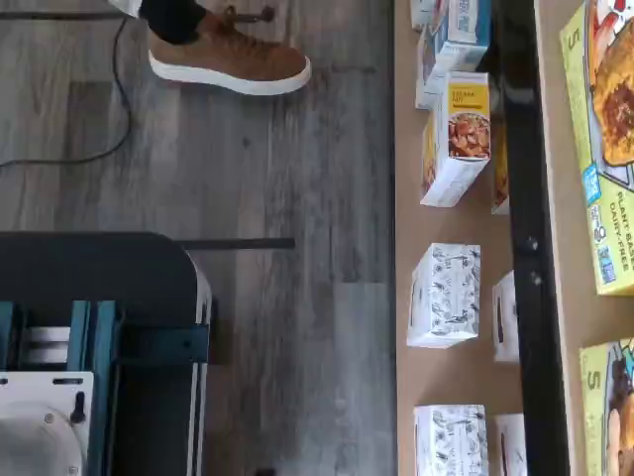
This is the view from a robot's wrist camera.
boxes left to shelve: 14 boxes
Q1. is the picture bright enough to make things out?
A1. yes, the lighting is even and bright enough to see things clearly.

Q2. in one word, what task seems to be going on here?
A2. stocking

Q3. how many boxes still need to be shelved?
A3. there are 14 boxes left to shelve.

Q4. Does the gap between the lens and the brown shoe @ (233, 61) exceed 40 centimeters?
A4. yes

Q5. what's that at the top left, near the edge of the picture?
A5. it's someone's foot in a brown shoe with a white sole.

